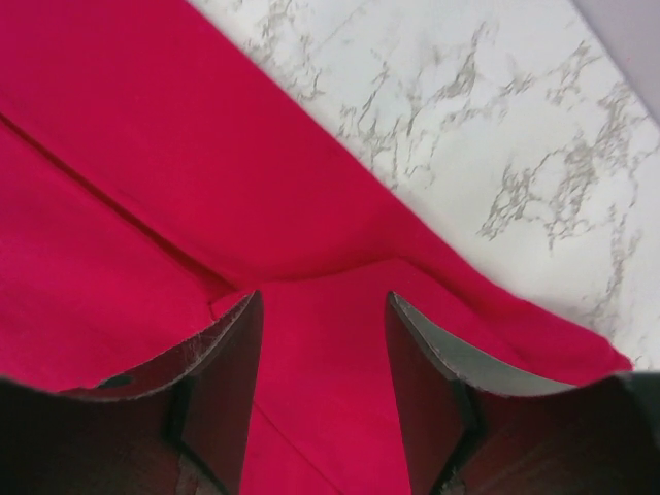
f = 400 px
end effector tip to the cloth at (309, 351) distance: 0.10 m
